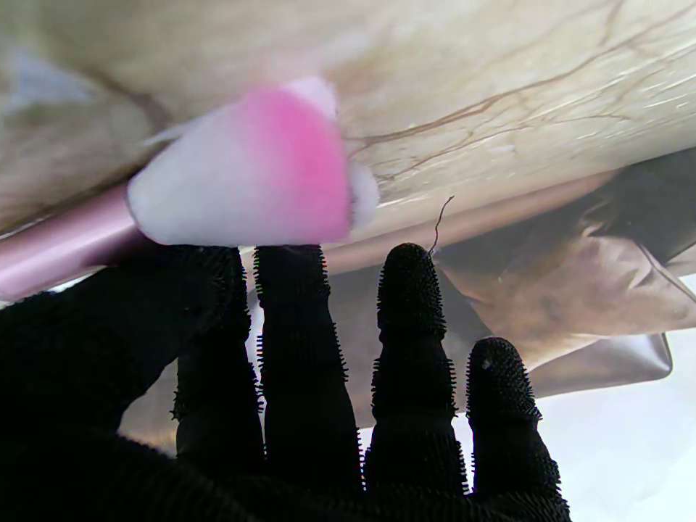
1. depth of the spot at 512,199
It's roughly 44.7 centimeters from the lens.
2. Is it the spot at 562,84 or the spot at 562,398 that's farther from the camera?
That would be the spot at 562,398.
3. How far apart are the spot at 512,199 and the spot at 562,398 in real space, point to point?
Somewhere around 21.7 centimeters.
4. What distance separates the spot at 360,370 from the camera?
About 46.6 centimeters from the camera.
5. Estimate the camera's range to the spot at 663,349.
Somewhere near 40.1 centimeters.
